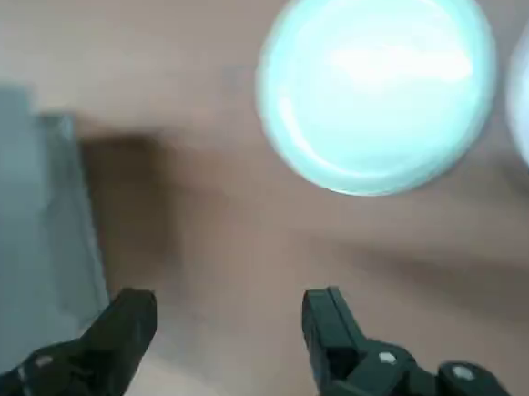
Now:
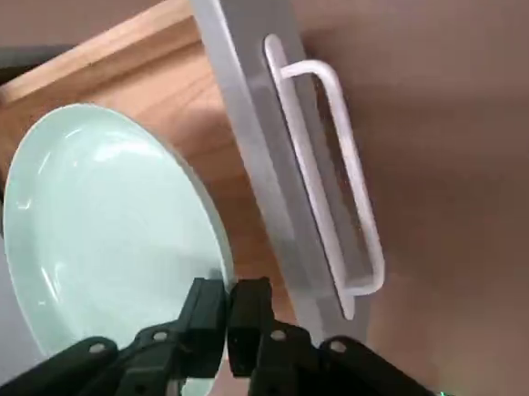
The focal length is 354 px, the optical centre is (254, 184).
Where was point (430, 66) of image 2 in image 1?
[248, 183]
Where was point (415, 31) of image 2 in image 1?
[237, 146]
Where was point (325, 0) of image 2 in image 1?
[172, 101]
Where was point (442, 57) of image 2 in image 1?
[257, 177]
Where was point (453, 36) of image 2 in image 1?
[266, 159]
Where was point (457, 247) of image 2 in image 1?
[273, 382]
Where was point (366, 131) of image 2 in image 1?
[198, 233]
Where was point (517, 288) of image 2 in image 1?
out of view
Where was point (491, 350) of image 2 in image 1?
out of view
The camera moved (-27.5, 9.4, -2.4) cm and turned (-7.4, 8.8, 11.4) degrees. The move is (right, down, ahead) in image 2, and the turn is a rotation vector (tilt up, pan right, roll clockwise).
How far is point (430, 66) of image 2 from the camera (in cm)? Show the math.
Match in image 1: (248, 183)
Lens distortion: small
Corrected for the turn = (248, 183) rotated by (7.4, -8.8, -11.4) degrees = (188, 144)
Disparity in x = 188 − 430 = -242 px
Pixels from centre = 188 − 254 = -66 px
Depth = (focal length × move right − pixels from centre × move ahead) ÷ disparity = (354 × (-27.5) − (-66) × (-2.4)) ÷ (-242) = (-9735 − 158.4) ÷ (-242) = -9893.4 ÷ (-242) = 40.9 cm
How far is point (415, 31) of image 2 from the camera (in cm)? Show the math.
Match in image 1: (237, 146)
Lens distortion: small
Corrected for the turn = (237, 146) rotated by (7.4, -8.8, -11.4) degrees = (169, 108)
Disparity in x = 169 − 415 = -246 px
Pixels from centre = 169 − 254 = -85 px
Depth = (focal length × move right − pixels from centre × move ahead) ÷ disparity = (354 × (-27.5) − (-85) × (-2.4)) ÷ (-246) = (-9735 − 204) ÷ (-246) = -9939 ÷ (-246) = 40.4 cm
